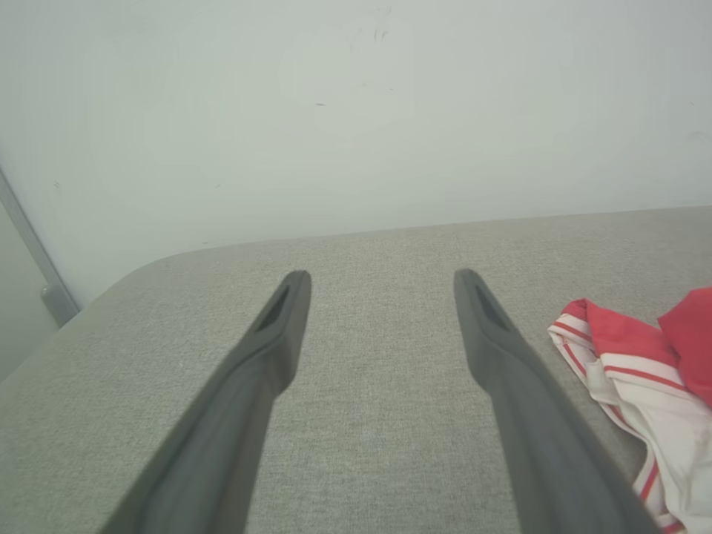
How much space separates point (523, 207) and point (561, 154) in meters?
0.11

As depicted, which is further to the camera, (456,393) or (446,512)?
(456,393)

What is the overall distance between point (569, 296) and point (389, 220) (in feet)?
1.34

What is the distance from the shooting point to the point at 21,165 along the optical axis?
0.70 metres

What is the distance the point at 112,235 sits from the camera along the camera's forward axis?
75.6 centimetres

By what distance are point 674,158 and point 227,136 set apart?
2.582 feet

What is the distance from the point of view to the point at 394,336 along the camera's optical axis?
298 mm

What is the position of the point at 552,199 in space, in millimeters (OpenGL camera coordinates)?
(363, 124, -627)

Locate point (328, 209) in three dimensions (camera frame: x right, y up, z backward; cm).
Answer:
(-4.9, 10.7, -67.8)

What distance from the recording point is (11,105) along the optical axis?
641mm

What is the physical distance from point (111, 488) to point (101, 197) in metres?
0.64

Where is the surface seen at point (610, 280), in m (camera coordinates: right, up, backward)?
(0.238, -0.013, -0.313)

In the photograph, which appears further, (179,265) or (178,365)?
(179,265)

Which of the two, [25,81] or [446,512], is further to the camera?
[25,81]

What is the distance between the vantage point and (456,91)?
0.56 metres

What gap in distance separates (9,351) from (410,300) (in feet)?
2.63

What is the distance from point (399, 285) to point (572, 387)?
0.586 ft

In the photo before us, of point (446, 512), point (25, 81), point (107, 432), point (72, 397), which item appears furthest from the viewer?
point (25, 81)

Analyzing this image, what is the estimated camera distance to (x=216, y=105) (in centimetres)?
60.8

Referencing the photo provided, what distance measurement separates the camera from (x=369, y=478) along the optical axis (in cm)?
20.9

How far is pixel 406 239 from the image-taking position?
0.46 m

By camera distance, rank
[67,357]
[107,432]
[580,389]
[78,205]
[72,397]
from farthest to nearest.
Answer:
[78,205]
[67,357]
[72,397]
[107,432]
[580,389]

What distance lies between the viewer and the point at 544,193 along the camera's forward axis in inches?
24.52
